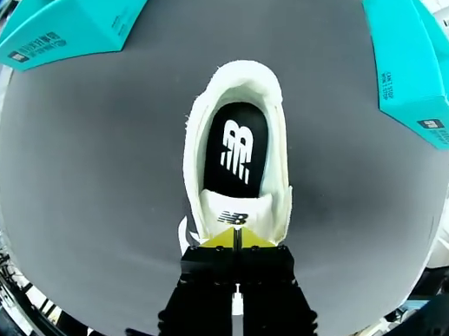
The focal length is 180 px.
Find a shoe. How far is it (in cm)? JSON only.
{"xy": [235, 168], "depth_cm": 17.5}
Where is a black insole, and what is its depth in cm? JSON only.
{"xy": [237, 140], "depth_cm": 17.3}
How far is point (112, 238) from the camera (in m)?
0.202
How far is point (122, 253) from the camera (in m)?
0.205
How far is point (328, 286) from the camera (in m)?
0.254
